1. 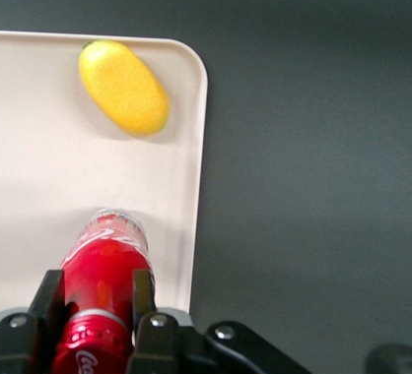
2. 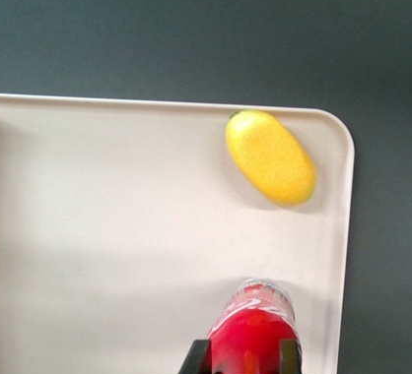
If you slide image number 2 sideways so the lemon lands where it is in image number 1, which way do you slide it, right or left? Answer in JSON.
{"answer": "left"}
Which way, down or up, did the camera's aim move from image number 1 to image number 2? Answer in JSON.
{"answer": "up"}
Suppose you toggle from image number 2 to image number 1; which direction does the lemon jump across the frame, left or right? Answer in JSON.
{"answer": "left"}
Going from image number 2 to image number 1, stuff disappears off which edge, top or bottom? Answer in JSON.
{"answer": "top"}
